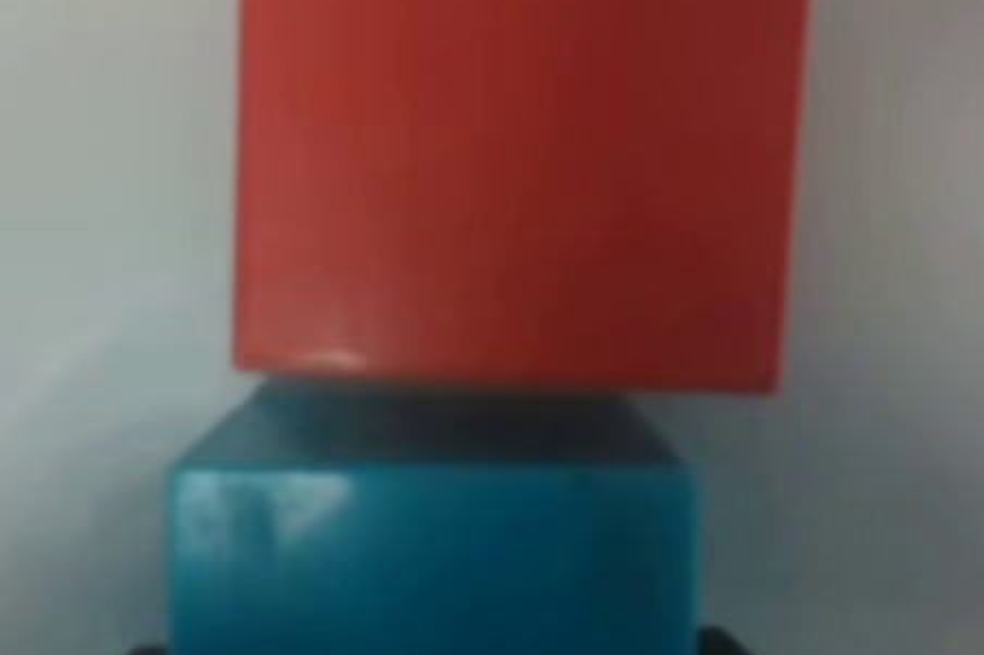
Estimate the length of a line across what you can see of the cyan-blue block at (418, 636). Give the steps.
True size: about 4.1 cm
Endpoints: (170, 636), (697, 636)
Size in the image = 697 - 170 = 527 px
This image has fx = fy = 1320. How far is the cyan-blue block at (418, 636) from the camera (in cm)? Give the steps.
Distance from the camera = focal length * true size / size in the image = 1320 * 4.1 / 527 = 10.3 cm
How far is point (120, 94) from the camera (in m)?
0.14
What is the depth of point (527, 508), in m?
0.10
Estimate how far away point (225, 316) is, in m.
0.14
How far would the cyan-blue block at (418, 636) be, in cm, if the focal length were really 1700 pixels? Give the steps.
Distance from the camera = focal length * true size / size in the image = 1700 * 4.1 / 527 = 13.2 cm
